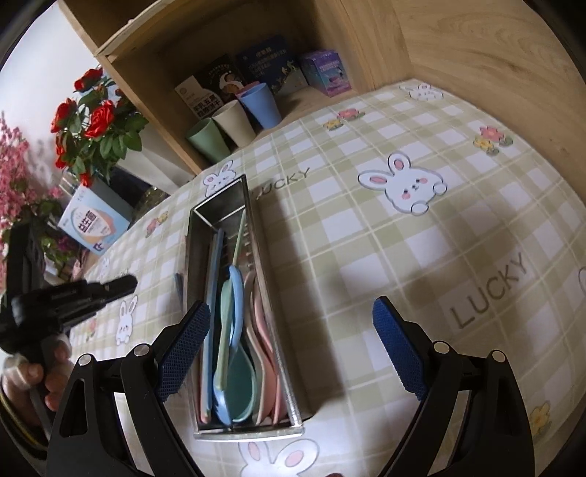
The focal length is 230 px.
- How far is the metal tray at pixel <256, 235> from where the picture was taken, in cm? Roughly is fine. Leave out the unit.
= 21
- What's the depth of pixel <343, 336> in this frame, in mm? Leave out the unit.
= 164
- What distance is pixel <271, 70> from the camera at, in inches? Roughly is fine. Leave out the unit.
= 21
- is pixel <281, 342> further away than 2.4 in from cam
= Yes
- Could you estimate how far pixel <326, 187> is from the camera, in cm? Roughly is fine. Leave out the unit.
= 26
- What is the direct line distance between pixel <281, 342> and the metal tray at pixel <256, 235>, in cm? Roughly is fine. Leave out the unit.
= 10
